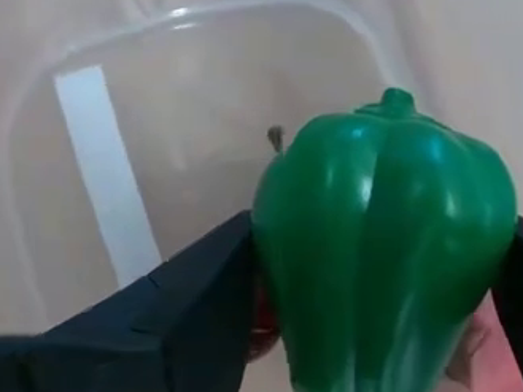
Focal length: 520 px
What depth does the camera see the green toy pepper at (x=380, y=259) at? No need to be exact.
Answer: That's 8 centimetres.
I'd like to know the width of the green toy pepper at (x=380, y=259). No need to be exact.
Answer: About 4 centimetres, judging by the image.
